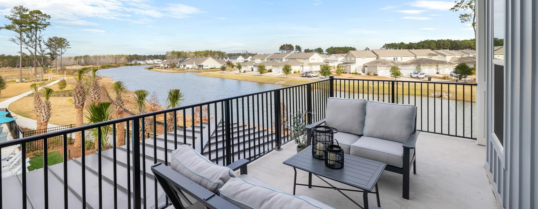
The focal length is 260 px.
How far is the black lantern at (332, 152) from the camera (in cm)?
212.9
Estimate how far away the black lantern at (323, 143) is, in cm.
241.4
